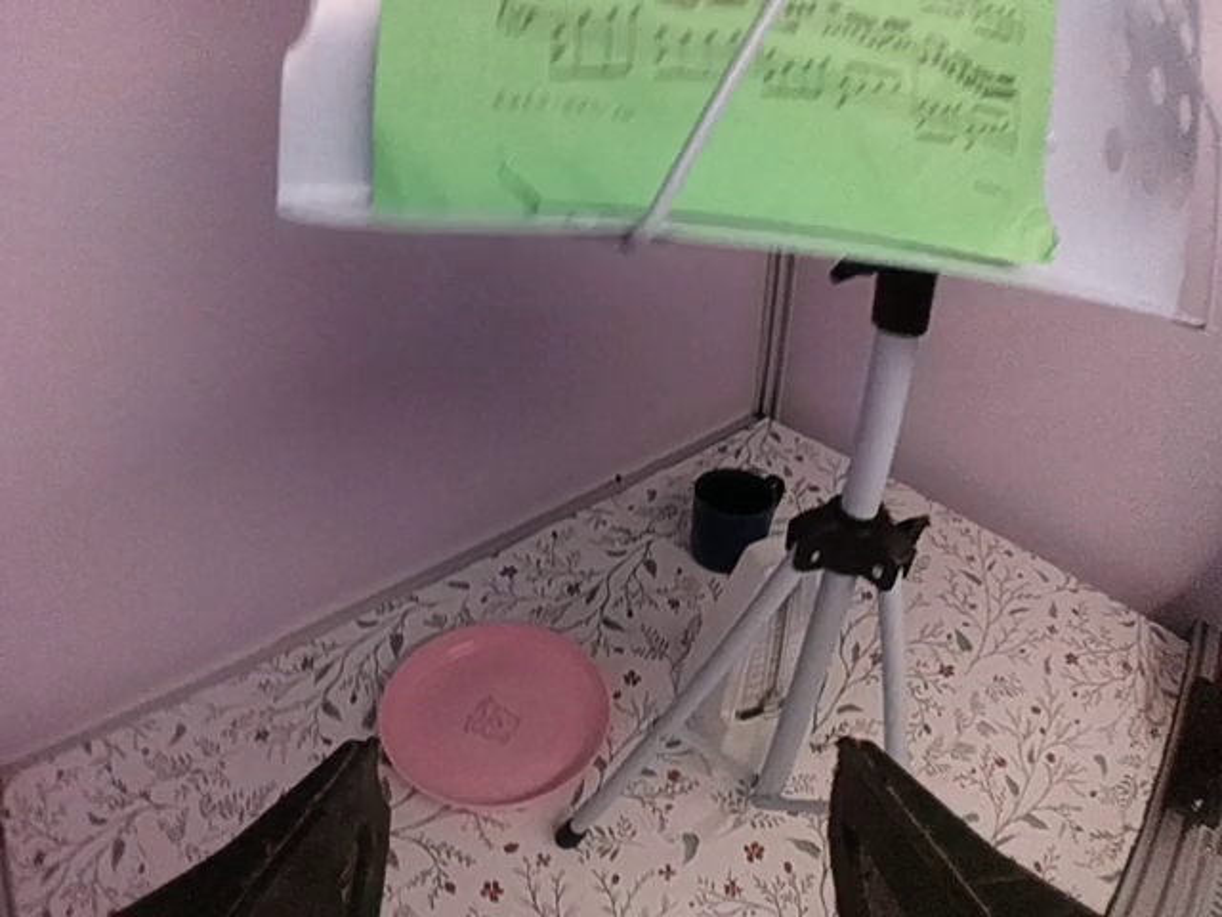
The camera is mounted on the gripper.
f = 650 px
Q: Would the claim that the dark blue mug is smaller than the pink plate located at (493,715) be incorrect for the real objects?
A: no
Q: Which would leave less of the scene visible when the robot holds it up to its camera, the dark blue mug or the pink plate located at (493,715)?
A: the pink plate
